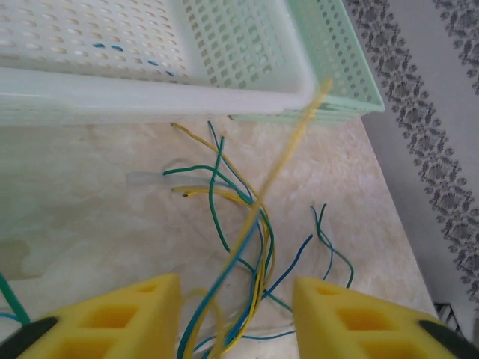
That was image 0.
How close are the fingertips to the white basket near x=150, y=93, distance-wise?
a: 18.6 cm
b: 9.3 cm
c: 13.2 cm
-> b
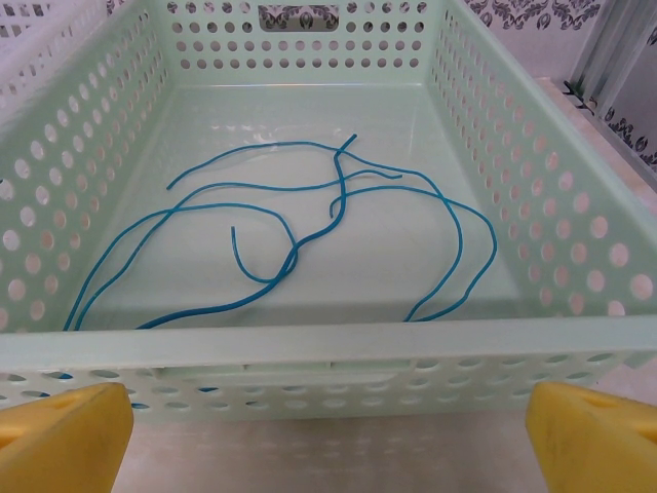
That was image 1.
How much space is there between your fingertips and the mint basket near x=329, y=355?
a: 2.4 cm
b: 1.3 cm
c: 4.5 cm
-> b
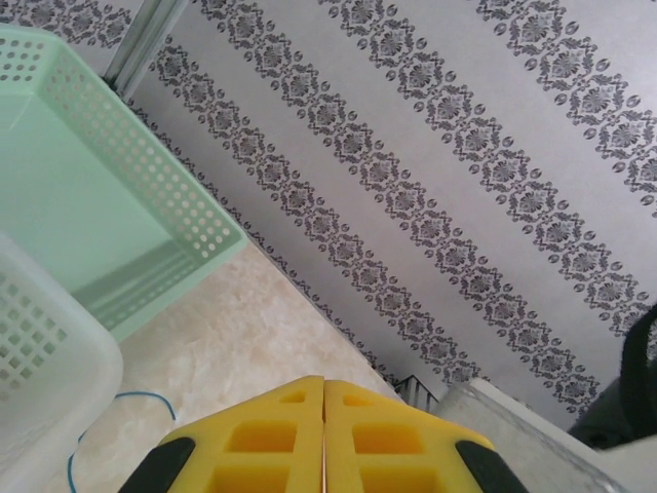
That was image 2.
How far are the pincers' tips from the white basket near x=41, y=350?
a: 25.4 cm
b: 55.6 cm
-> a
